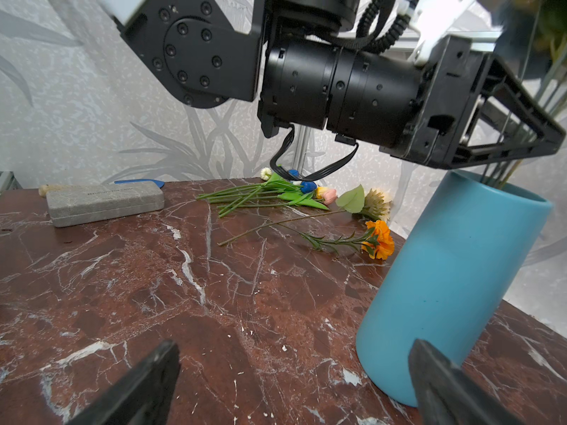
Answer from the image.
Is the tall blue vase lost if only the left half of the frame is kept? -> yes
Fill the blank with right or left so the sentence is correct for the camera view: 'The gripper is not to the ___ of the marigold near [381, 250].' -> right
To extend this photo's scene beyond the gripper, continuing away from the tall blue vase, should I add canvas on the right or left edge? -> left
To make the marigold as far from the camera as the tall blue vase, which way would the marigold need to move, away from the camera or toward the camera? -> toward the camera
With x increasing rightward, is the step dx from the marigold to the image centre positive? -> no
